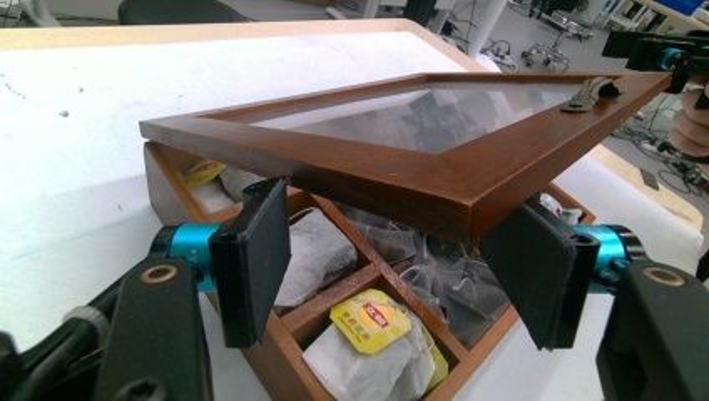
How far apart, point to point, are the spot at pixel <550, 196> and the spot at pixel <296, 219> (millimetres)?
about 215 mm
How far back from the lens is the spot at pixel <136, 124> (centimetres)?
about 27.7 cm
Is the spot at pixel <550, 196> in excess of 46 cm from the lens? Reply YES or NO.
NO
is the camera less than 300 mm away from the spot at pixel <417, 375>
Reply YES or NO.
YES
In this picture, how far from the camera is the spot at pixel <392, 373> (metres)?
about 0.150 m
